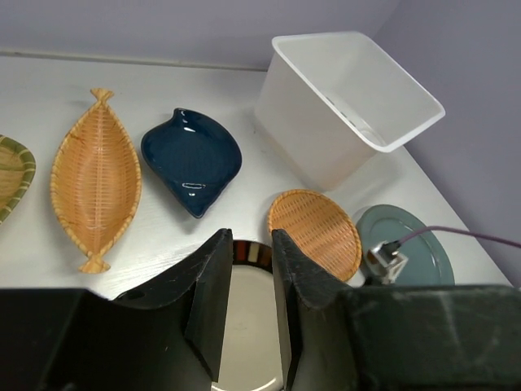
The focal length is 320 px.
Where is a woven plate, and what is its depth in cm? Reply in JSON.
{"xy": [321, 228], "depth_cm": 55.4}
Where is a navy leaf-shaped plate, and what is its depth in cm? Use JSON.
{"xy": [190, 151], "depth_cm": 51.7}
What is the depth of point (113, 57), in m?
0.602
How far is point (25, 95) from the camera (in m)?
0.472
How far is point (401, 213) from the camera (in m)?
0.659
